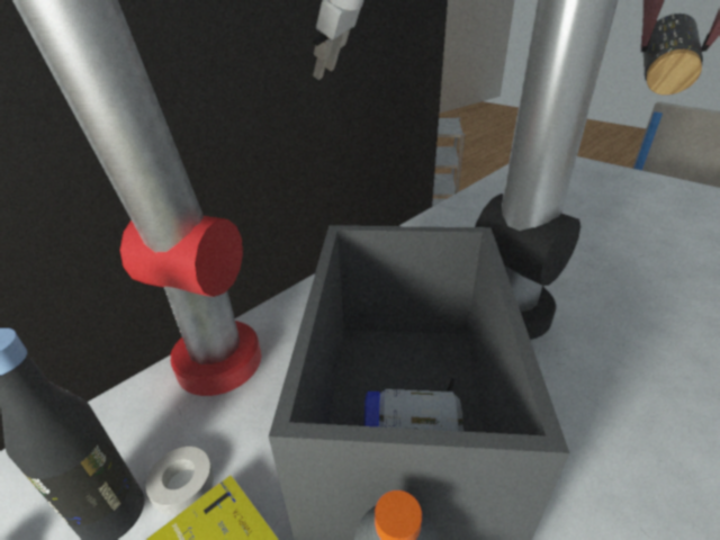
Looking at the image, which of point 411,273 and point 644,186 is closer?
point 411,273

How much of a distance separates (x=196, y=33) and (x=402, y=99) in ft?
2.139

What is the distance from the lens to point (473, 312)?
56.1 centimetres

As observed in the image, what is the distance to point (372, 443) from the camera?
0.287 metres

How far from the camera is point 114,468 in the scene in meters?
0.375

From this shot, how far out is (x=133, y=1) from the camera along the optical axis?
70.4 cm

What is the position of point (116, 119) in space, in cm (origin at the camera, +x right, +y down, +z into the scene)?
(-19.5, -12.0, 34.0)

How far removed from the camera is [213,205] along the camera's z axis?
95.5 cm

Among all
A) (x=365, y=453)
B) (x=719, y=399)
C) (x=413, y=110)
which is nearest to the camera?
(x=365, y=453)

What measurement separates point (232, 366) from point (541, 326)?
415 millimetres

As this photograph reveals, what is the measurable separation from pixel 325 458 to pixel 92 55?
1.103 feet

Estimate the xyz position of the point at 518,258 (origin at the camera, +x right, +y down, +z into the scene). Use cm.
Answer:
(19.8, -1.5, 53.3)

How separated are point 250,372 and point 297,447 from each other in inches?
10.59

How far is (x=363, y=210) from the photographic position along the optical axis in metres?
1.347

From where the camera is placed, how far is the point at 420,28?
121.5 cm

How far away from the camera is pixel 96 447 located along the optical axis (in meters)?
0.351

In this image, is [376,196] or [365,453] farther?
[376,196]
